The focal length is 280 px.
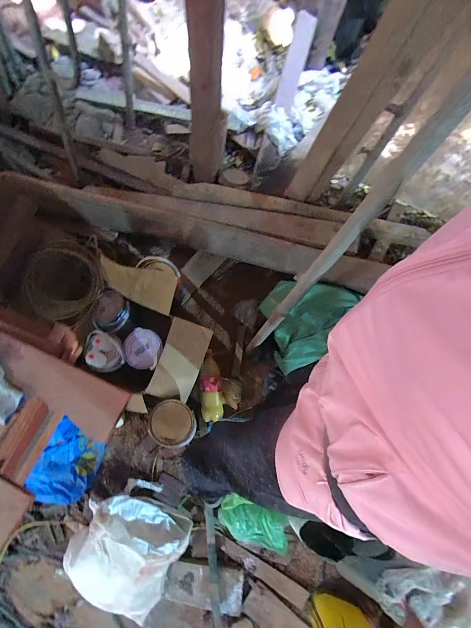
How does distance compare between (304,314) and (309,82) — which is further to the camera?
(309,82)

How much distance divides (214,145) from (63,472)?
1595mm

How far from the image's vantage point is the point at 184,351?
44.50 inches

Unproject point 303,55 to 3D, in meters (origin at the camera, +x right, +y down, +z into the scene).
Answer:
(0.287, -1.177, 1.501)

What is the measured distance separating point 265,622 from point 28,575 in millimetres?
962

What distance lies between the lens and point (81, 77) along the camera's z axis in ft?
5.047

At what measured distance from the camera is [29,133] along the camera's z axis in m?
1.524

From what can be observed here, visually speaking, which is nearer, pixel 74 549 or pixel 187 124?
pixel 74 549

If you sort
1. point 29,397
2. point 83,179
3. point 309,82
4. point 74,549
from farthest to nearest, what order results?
point 309,82 → point 83,179 → point 74,549 → point 29,397

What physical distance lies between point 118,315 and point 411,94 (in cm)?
131.3

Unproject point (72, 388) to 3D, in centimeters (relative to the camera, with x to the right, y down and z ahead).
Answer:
(-35.1, 16.4, 54.3)

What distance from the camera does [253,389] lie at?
1.243 metres

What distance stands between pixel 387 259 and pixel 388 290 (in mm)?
1343

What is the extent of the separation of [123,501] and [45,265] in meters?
0.984

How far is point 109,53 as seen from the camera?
1555 mm

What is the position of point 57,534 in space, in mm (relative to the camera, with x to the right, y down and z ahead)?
(-747, 926, 989)

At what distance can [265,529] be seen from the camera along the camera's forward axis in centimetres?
102.0

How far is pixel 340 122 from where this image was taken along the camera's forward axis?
3.884 ft

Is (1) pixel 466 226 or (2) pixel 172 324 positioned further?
(2) pixel 172 324

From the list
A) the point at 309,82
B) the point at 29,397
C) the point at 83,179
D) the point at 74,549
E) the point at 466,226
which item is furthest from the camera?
the point at 309,82

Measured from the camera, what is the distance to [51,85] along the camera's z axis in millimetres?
1520

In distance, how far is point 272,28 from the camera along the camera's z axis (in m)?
1.653

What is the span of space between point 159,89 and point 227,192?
0.688 m
